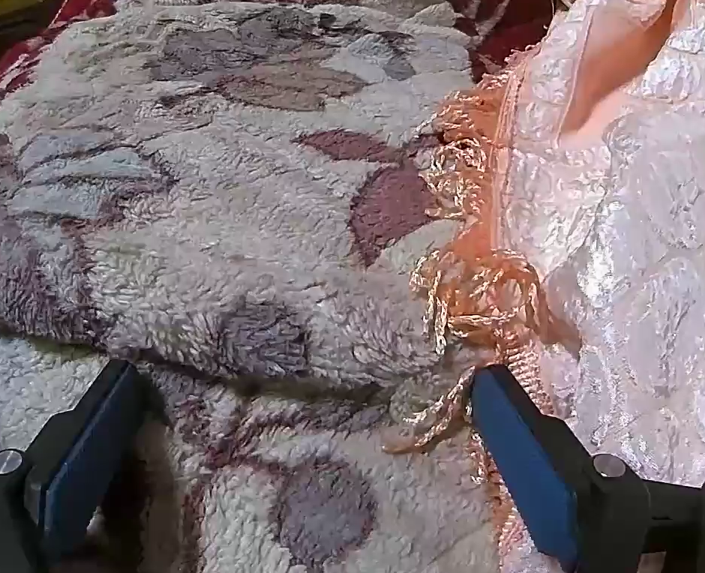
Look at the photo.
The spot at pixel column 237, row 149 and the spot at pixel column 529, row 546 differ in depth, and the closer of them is the spot at pixel column 529, row 546.
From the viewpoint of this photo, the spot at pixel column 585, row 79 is 8.2 inches away.
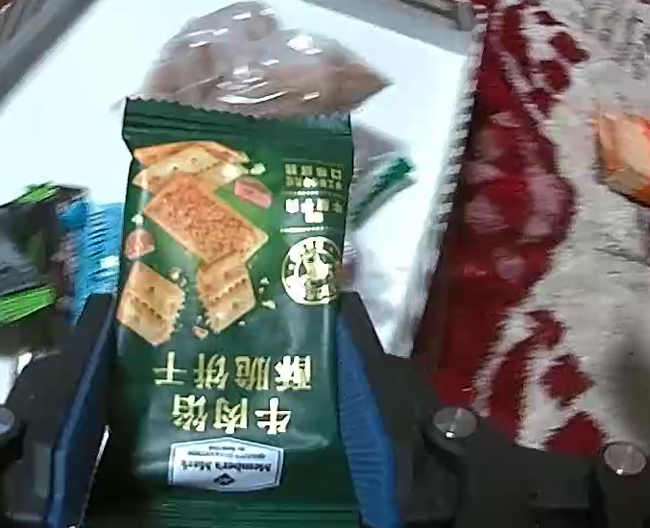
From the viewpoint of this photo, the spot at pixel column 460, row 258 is 11.2 inches away.
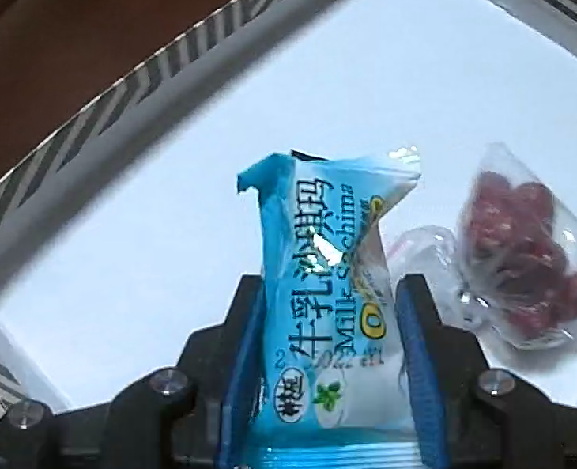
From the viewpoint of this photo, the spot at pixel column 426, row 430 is 3.2 inches away.
